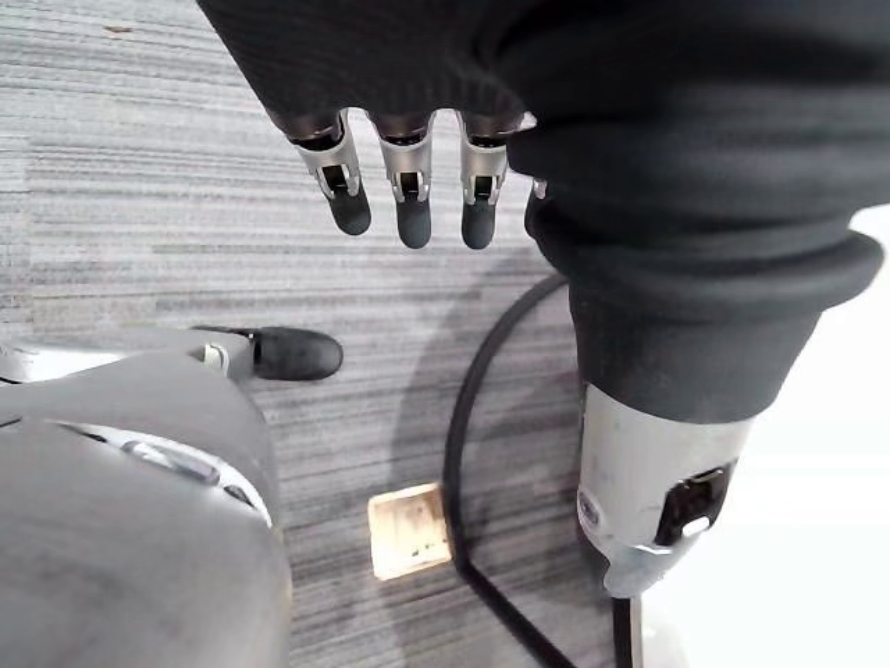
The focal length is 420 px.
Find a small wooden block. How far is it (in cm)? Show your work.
Location: (406, 518)
Edge pixels: (399, 490), (413, 571)
Span in pixels = √((413 − 399)² + (571 − 490)²) = 82 px
Actual span ≈ 11.4 cm
Depth = focal length × actual span / span in pixels = 420 × 11.4 / 82 = 58.4 cm
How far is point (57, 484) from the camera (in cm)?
10.1
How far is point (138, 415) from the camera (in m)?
0.149
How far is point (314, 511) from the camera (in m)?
0.553
